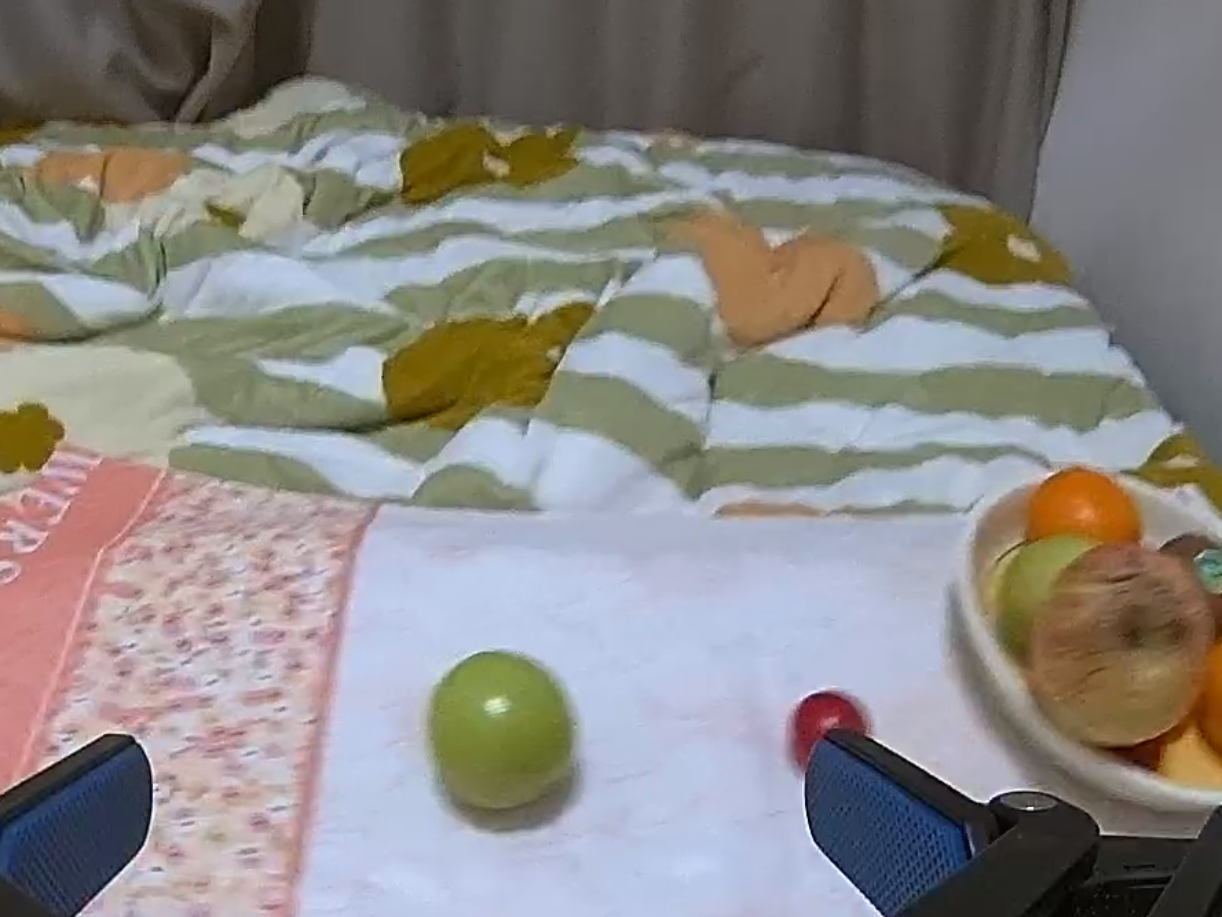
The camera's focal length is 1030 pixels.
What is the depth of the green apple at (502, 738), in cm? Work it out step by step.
Actual size ≈ 5.1 cm
Endpoints: (425, 738), (577, 738)
Size in pixels = 577 − 425 = 152 px
Distance from the camera = focal length × actual size ÷ size in pixels = 1030 × 5.1 ÷ 152 = 34.6 cm
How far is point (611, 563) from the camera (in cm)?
45.3
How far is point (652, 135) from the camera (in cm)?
134.3
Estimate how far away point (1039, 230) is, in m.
1.333
